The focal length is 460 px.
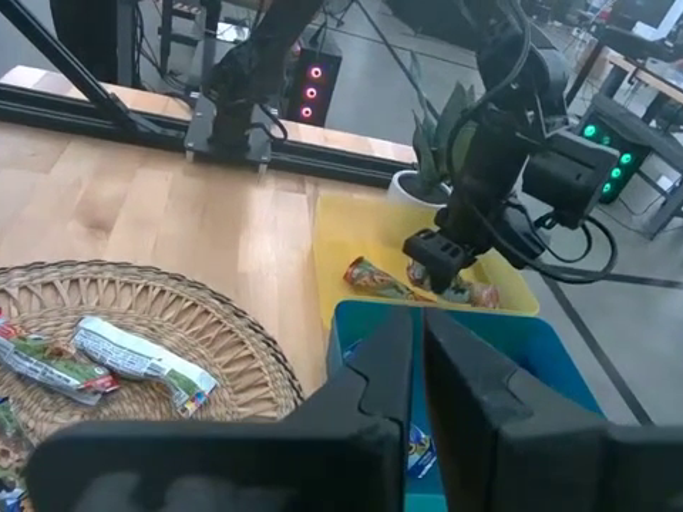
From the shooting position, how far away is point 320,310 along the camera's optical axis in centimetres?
52.5

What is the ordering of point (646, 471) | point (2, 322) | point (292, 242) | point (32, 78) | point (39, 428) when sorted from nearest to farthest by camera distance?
point (646, 471) → point (39, 428) → point (2, 322) → point (292, 242) → point (32, 78)

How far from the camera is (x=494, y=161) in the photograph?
436 millimetres

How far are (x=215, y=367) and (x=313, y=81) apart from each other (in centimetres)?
245.2

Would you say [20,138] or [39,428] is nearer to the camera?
[39,428]

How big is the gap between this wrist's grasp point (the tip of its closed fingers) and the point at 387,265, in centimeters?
51.8

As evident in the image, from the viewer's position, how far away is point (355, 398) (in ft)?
0.206

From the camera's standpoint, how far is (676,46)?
3281mm

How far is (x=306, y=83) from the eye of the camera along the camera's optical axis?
8.597 feet

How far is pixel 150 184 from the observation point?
0.620m

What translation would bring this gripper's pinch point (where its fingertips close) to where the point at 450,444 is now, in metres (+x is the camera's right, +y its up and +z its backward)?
(0.003, -0.015, 0.029)

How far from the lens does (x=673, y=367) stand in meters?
2.047

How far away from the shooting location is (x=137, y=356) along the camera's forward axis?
1.274 feet

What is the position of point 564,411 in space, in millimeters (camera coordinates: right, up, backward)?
(29, -20, -58)

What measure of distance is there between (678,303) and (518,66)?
9.286ft

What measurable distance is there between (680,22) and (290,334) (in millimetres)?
4244

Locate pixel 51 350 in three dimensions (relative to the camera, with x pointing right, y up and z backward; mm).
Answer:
(-231, -76, -376)

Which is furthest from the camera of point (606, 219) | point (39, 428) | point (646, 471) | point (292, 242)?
point (606, 219)

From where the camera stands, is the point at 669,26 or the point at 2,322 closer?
the point at 2,322

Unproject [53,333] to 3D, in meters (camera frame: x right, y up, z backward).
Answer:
(-0.253, -0.068, -0.414)

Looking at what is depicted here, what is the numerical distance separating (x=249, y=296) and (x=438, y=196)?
30.9 cm

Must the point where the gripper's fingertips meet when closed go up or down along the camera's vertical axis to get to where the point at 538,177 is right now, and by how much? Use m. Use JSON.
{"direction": "up", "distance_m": 0.091}

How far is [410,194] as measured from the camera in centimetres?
64.7

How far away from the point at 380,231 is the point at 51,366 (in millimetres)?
415

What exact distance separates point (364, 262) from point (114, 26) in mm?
1892

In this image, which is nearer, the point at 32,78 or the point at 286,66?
the point at 286,66

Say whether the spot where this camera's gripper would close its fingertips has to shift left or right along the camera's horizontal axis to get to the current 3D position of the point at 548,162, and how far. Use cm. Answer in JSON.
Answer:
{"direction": "right", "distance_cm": 17.2}
